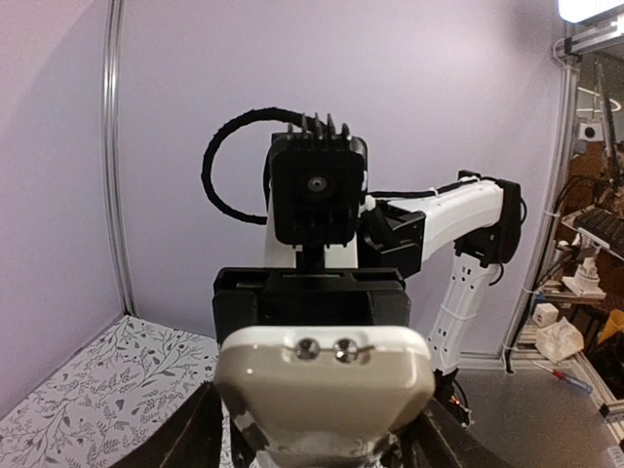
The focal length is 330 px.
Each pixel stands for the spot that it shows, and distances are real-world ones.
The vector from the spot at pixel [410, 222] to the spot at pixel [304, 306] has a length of 15.5 cm.
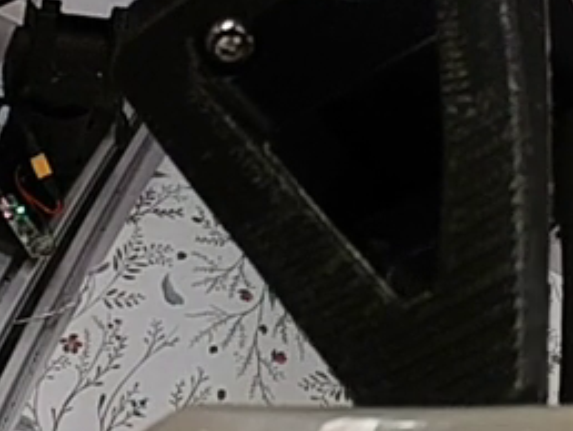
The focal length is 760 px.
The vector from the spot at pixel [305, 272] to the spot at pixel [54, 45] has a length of 42.7 cm.
